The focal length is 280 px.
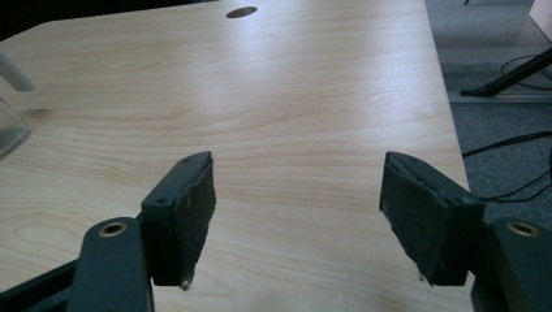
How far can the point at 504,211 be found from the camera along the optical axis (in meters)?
0.85

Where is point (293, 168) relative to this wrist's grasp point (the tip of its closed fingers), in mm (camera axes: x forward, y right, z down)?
(61, 2, 1)

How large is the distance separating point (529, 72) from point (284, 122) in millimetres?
1487

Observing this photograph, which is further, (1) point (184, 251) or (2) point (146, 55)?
(2) point (146, 55)

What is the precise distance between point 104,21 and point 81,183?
0.50 meters

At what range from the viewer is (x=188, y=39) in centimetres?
38.3

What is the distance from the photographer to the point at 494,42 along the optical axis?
156.3 cm

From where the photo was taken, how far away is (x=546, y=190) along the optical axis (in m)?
0.88

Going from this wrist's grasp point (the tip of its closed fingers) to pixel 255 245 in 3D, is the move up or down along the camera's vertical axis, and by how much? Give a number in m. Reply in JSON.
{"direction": "down", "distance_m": 0.038}

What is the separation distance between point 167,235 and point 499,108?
1497 mm

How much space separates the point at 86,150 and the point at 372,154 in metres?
0.22

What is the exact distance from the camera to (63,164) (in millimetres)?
221

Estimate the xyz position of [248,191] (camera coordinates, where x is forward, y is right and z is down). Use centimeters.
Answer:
(16.6, -1.6, 2.1)

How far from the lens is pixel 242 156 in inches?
7.48

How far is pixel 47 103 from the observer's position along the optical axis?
0.31 m

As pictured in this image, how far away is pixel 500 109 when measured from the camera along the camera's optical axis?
117.5cm

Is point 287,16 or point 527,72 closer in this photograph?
point 287,16

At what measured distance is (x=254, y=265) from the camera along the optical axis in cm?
13.3

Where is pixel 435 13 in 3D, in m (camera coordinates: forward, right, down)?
(1.978, 1.127, -1.002)

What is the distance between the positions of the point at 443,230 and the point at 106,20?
2.273 feet

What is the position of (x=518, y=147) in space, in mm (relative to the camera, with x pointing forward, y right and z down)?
(1018, 882, -29)

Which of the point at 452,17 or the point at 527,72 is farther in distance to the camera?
the point at 452,17

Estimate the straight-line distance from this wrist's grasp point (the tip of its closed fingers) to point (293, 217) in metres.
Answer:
0.04

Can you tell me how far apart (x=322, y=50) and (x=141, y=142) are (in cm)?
19.2

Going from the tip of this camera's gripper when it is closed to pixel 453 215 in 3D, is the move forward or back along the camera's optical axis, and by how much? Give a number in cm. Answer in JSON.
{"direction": "back", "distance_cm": 4.8}

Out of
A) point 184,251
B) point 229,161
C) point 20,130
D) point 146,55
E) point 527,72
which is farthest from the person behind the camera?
point 527,72

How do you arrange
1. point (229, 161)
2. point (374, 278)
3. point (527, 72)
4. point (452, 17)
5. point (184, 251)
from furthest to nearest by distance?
point (452, 17), point (527, 72), point (229, 161), point (374, 278), point (184, 251)
